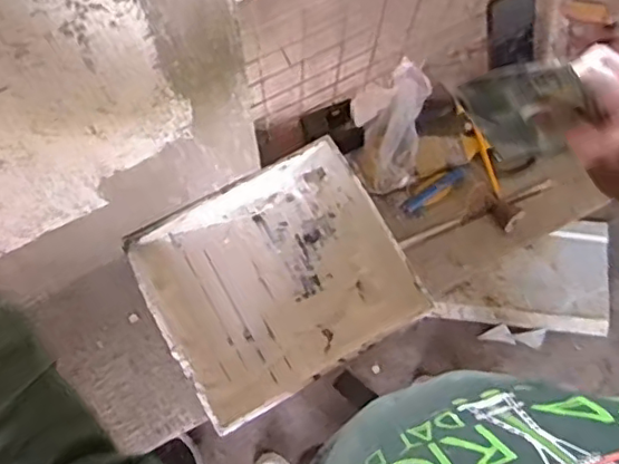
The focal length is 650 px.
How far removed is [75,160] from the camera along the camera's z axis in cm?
63.6

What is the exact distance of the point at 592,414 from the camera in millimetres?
348

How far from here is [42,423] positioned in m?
0.353

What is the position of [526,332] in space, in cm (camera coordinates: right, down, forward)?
(54.0, 25.0, 160.9)

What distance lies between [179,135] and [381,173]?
0.367 m

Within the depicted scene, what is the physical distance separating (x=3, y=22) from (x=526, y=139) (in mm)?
402

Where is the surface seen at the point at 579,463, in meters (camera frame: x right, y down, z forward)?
(0.126, 0.108, 0.302)

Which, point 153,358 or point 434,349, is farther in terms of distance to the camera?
point 434,349

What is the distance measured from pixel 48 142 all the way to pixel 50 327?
0.412 meters

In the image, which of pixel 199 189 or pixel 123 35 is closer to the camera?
pixel 123 35

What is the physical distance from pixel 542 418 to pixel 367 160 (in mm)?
647

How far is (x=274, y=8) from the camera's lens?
0.970m

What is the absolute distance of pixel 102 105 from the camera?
0.568 metres

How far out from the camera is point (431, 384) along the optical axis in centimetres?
54.8

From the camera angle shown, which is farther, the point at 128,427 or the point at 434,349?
the point at 434,349

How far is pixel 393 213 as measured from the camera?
3.186 ft

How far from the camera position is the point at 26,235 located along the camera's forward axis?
28.77 inches

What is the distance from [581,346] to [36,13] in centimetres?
151.6

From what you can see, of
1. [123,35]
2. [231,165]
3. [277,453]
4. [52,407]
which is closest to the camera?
[52,407]

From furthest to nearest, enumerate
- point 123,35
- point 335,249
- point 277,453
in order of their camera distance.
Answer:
point 277,453 > point 335,249 > point 123,35

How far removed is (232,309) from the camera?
90.3 cm

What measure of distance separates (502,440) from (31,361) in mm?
265

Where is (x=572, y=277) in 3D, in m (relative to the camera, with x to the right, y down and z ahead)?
(0.654, 0.112, 1.610)
